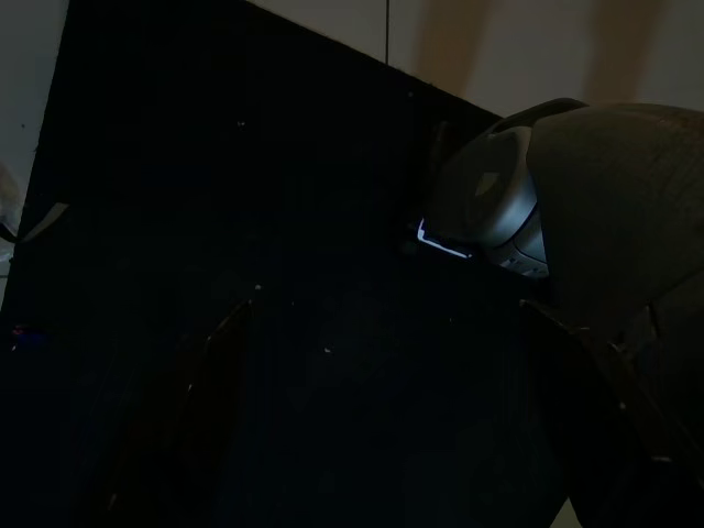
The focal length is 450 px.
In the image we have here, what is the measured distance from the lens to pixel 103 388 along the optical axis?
47.3 cm

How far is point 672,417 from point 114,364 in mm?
513

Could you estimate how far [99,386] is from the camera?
18.57 inches

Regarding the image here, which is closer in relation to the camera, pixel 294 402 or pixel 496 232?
pixel 496 232

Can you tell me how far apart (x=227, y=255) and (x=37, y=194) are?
0.19 metres

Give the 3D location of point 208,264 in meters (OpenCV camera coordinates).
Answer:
(-0.162, 0.000, 0.492)

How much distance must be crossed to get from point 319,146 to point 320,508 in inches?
17.24

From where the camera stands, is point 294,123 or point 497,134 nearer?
point 497,134

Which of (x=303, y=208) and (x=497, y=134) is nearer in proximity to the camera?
(x=497, y=134)

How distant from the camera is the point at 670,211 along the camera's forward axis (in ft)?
0.45

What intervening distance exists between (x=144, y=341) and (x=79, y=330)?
64mm

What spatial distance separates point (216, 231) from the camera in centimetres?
49.0

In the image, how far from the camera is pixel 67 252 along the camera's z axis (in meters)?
0.45

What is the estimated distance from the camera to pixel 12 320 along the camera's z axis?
449 mm

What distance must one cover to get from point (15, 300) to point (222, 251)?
0.678 ft

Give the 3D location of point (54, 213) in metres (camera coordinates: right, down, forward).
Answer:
(-0.304, -0.051, 0.450)

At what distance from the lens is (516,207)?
0.24m

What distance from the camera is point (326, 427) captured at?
546mm

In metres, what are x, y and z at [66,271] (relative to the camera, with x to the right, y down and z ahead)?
(-0.296, 0.007, 0.455)

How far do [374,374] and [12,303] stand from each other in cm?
39.4

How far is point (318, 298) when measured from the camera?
52.6cm
